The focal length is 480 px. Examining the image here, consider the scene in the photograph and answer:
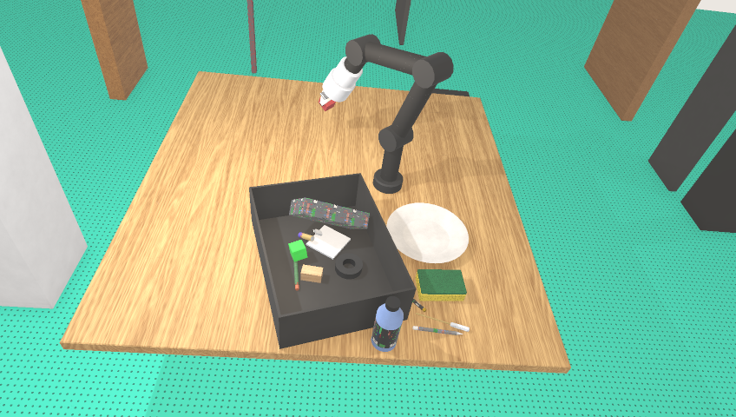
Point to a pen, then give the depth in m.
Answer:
[436, 330], 1.105 m

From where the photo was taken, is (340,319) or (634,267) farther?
(634,267)

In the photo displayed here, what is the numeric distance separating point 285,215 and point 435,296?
46.4cm

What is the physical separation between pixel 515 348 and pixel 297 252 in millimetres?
560

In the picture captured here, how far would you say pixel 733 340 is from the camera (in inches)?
79.60

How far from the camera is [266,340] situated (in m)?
1.05

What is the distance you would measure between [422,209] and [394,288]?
1.000 ft

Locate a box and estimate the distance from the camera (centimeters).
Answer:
(329, 214), 118.4 centimeters

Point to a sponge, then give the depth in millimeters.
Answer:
[440,285], 1168 millimeters

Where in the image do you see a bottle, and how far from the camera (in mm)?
(387, 325), 990 mm

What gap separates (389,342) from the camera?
40.75 inches

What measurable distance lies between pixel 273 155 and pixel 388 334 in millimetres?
744

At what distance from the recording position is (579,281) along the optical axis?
2.17 m

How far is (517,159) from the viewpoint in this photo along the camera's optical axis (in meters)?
2.80

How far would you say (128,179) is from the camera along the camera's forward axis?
2.32 m

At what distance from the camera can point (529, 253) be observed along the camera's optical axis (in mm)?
1328

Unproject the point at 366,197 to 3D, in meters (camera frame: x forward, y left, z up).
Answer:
(1.273, 0.003, 0.029)

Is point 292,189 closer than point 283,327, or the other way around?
point 283,327

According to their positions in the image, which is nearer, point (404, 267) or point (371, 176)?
point (404, 267)

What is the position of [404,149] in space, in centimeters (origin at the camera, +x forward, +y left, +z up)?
(161.4, -12.4, 19.7)

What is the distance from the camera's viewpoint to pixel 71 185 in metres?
2.25
